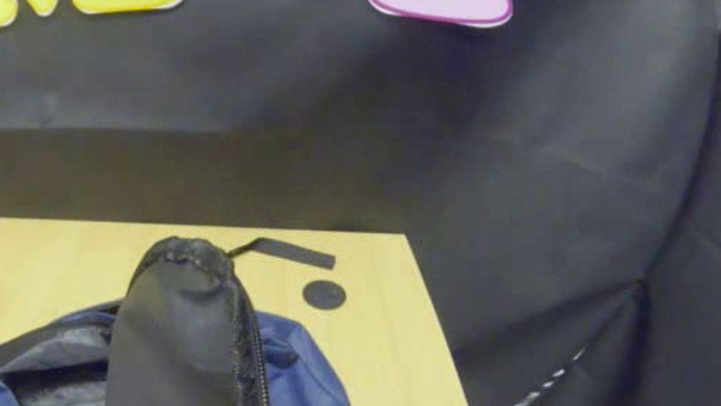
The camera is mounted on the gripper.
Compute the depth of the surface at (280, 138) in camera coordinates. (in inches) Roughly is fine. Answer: 23
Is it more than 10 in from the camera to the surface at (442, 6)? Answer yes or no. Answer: Yes
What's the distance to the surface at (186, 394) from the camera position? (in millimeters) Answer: 147
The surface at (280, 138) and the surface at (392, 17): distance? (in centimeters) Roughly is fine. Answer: 23
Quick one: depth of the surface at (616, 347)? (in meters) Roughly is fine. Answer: 0.68
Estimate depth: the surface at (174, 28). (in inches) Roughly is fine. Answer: 20
